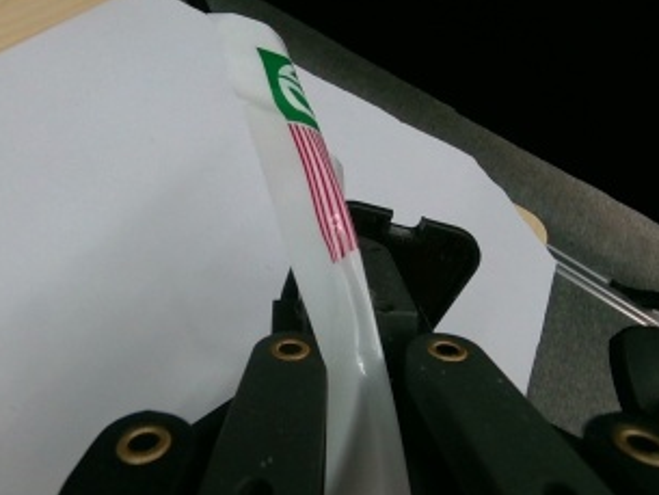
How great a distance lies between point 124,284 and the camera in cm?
30.5

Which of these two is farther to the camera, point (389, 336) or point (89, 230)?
point (89, 230)

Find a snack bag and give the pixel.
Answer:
(316, 202)

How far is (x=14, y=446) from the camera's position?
0.24 m

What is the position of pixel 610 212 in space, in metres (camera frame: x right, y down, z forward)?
(0.887, -0.110, 1.540)

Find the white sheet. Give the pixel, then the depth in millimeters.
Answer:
(35, 223), 310 millimeters

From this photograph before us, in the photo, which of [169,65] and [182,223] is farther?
[169,65]

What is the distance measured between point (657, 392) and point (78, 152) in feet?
1.57

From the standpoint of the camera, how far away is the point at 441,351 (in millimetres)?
75

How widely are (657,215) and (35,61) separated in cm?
141.4

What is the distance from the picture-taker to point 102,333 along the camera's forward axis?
0.28 meters

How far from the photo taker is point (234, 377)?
29.3 centimetres

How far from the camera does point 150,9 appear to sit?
469 mm

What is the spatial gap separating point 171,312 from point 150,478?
0.27m

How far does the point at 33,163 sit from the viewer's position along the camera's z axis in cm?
33.5

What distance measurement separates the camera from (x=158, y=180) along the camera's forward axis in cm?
35.7

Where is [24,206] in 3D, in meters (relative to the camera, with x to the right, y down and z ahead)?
(-0.215, -0.029, 0.315)

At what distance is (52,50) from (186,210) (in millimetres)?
211

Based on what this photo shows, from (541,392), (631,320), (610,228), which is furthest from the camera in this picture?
(610,228)
